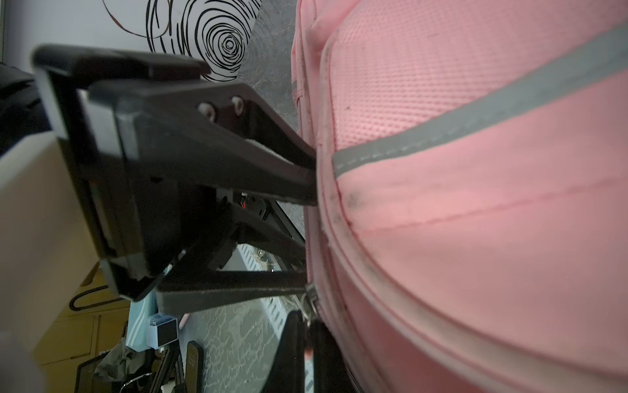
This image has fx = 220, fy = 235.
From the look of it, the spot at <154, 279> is 10 centimetres from the camera.
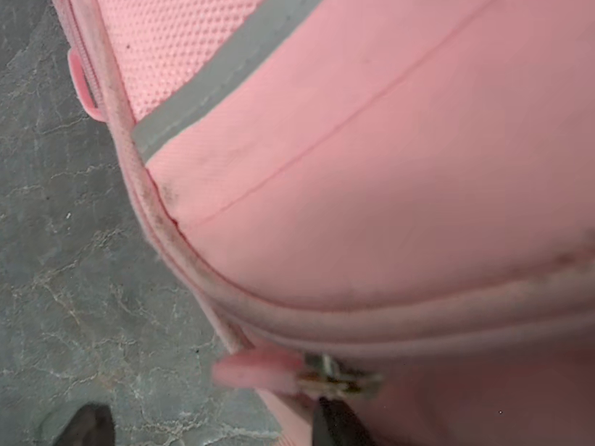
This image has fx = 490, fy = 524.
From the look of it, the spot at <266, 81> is 9 centimetres from the camera.
